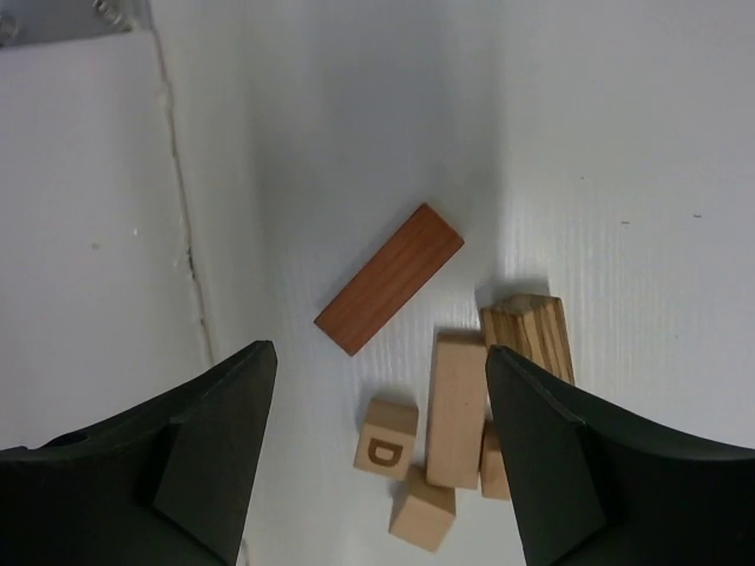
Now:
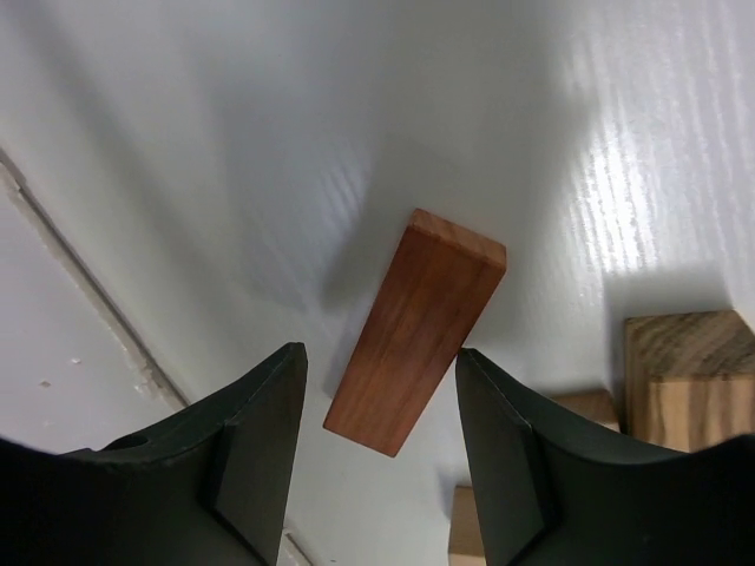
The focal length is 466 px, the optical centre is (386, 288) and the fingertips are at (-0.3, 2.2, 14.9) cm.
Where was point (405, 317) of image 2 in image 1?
[400, 255]
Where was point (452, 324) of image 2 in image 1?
[424, 268]
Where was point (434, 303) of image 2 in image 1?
[420, 251]
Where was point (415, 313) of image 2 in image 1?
[407, 254]
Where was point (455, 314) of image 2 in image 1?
[428, 262]
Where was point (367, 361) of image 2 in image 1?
[365, 279]
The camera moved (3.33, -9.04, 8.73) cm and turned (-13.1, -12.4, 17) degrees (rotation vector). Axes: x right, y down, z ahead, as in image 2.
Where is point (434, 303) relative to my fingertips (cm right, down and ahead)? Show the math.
Match in image 1: (420, 251)
Lens distortion: small
Corrected for the turn = (420, 251) rotated by (13.1, 12.4, -17) degrees = (497, 112)
Disparity in y = 112 - 303 = -191 px
Pixels from centre = 112 - 288 = -176 px
Depth = (focal length * move down - pixels from centre * move ahead) / disparity = (466 * (-9.04) - (-176) * 8.73) / (-191) = (-4212.64 - (-1536.48)) / (-191) = -2676.16 / (-191) = 14.0 cm
Right of the camera = (x - centre x) * depth / focal length = (434 - 386) * 14.0 / 466 = 1.4 cm
Down from the camera = (y - centre y) * depth / focal length = (303 - 288) * 14.0 / 466 = 0.5 cm
From the fingertips = (right, down, depth) - fingertips = (1.4, 0.5, 14.0) - (-0.3, 2.2, 14.9) = (1.7, -1.7, -0.9) cm
Would the fingertips close on that exact spot? maybe
